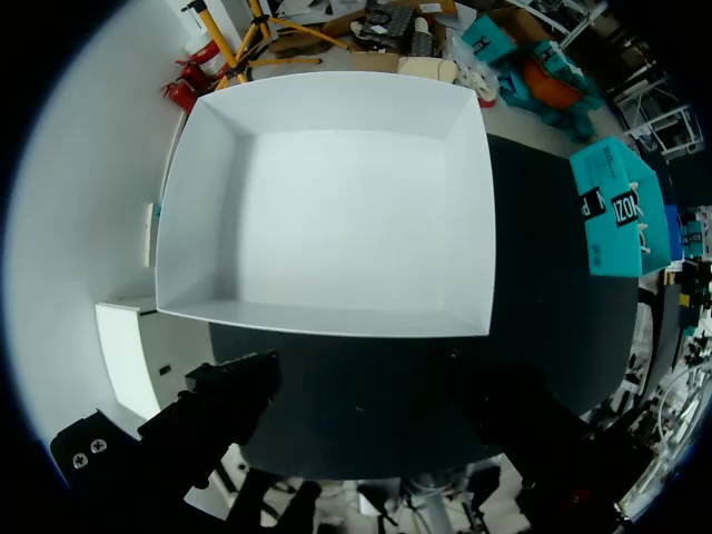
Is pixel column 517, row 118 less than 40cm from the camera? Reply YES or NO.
NO
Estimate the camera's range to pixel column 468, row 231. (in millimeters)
~261mm
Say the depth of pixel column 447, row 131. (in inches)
~12in
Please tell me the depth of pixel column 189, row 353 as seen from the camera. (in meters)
~0.99m
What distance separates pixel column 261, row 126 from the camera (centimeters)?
~31cm
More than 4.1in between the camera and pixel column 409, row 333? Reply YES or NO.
YES
